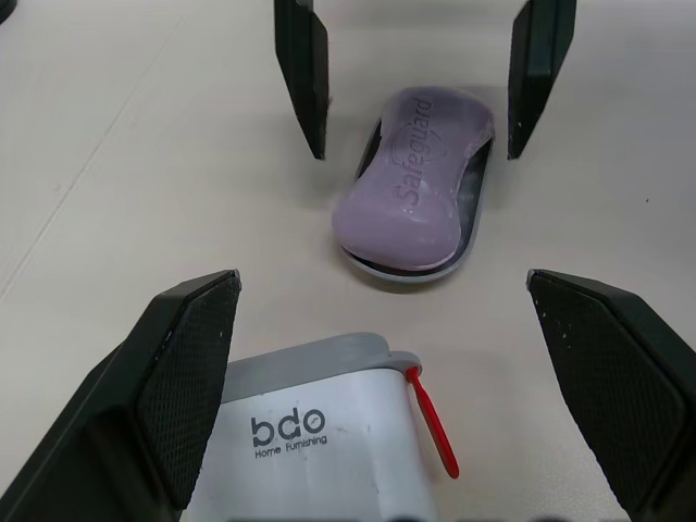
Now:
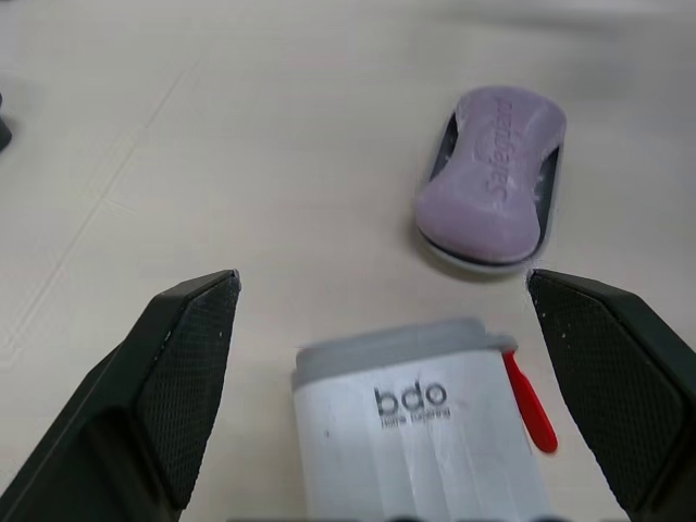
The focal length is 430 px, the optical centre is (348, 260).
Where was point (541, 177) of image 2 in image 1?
[472, 176]
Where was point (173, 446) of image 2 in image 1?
on the gripper
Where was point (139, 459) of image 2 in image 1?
on the gripper
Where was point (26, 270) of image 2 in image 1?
out of view
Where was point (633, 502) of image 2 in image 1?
on the gripper
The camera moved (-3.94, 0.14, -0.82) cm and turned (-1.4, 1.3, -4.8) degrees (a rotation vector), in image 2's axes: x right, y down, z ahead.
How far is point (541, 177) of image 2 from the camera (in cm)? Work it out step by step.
Same point in image 1: (472, 176)
Lens distortion: small
Corrected for the turn = (472, 176) rotated by (1.4, -1.3, 4.8) degrees = (469, 176)
Disparity in x = 469 - 541 = -72 px
Pixels from centre = 469 - 348 = 121 px
Depth = (focal length * move right - pixels from centre * move ahead) / disparity = (430 * (-3.94) - 121 * (-0.82)) / (-72) = (-1694.2 - (-99.22)) / (-72) = -1594.98 / (-72) = 22.2 cm
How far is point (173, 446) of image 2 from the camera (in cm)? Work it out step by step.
Same point in image 1: it moves with the camera, so can't triangulate
Depth by eye ≈ 6.6 cm
